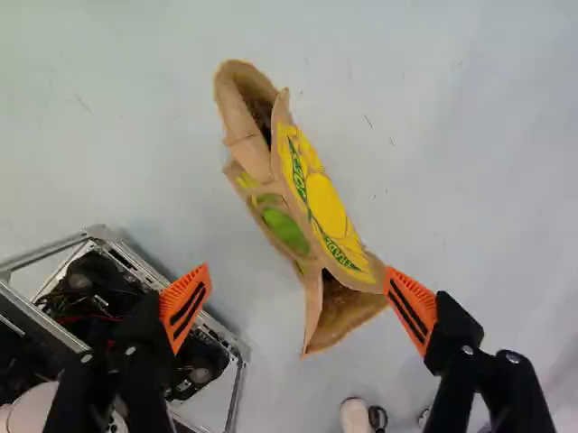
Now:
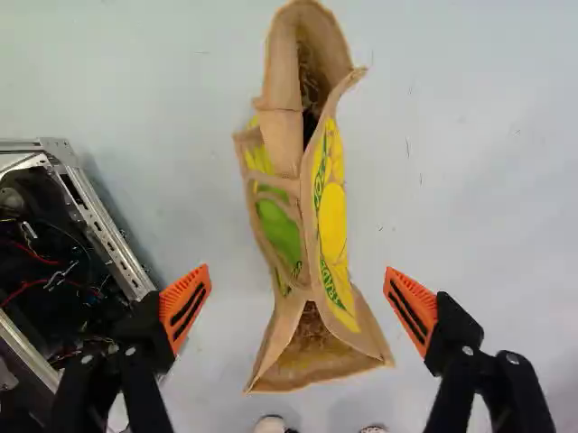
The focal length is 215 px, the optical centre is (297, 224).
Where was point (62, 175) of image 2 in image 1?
[110, 251]
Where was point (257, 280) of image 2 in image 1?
[288, 280]
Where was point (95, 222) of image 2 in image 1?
[146, 277]
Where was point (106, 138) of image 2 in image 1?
[131, 211]
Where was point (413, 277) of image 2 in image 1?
[423, 227]
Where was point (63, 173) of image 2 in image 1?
[110, 249]
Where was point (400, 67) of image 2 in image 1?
[333, 60]
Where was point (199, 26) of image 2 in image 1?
[167, 100]
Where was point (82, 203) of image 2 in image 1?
[132, 266]
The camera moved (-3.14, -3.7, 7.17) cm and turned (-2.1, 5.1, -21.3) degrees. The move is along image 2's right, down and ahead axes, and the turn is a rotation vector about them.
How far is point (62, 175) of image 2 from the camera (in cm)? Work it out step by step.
In image 1: (110, 251)
Lens distortion: too large to triangulate
Estimated depth ≈ 41.7 cm
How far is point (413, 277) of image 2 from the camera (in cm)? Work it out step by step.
In image 1: (423, 227)
Lens distortion: small
Without the rotation = (423, 227) rotated by (2.1, -5.1, 21.3) degrees = (391, 259)
Parallax in x = 391 - 413 = -22 px
Pixels from centre = 391 - 297 = 94 px
Depth = (focal length · move right - pixels from centre · move ahead) / parallax = (215 · (-3.14) - 94 · 7.17) / (-22) = (-675.1 - 673.98) / (-22) = -1349.08 / (-22) = 61.3 cm
